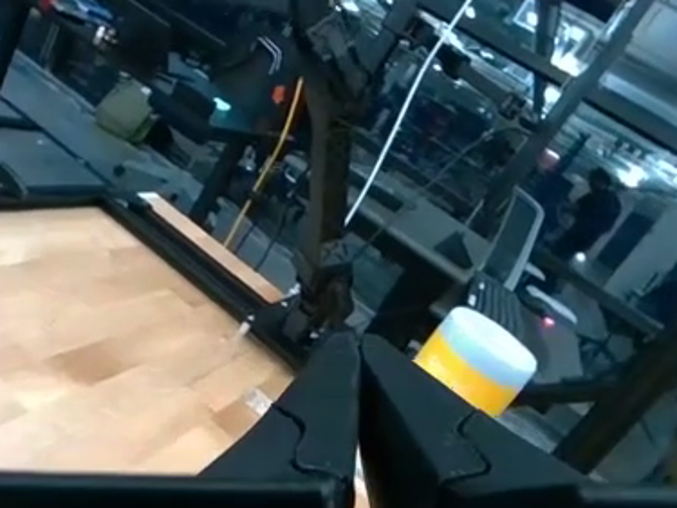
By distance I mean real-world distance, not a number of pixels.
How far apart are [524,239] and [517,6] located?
5.181ft

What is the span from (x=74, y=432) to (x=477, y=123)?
10.960 ft

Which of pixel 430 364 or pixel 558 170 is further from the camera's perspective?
pixel 558 170

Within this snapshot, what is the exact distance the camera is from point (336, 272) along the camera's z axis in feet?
2.483

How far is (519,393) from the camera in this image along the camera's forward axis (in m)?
0.683

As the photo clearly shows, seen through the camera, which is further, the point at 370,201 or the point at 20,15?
the point at 20,15

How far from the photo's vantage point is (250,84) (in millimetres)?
3298

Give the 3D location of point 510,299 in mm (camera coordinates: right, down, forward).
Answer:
(429, 114, 1506)

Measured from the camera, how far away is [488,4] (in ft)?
11.383

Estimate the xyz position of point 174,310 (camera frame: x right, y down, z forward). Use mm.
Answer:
(-214, 73, 747)

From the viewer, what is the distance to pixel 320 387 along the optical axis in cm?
8.0

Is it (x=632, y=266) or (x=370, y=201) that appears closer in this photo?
(x=370, y=201)

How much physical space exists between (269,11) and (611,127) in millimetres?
3355

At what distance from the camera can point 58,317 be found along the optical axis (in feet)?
1.977

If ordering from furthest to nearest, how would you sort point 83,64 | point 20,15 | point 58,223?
point 83,64 → point 20,15 → point 58,223

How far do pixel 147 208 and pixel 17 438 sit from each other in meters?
0.541

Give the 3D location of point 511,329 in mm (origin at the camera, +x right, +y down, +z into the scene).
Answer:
(362, 160, 1255)

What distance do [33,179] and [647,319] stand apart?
3.390 meters

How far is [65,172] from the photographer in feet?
9.629

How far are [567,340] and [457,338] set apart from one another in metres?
0.995

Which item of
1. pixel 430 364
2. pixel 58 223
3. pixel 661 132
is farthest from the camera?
pixel 661 132

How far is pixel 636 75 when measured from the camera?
3389 millimetres

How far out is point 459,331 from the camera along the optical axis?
62.9 centimetres
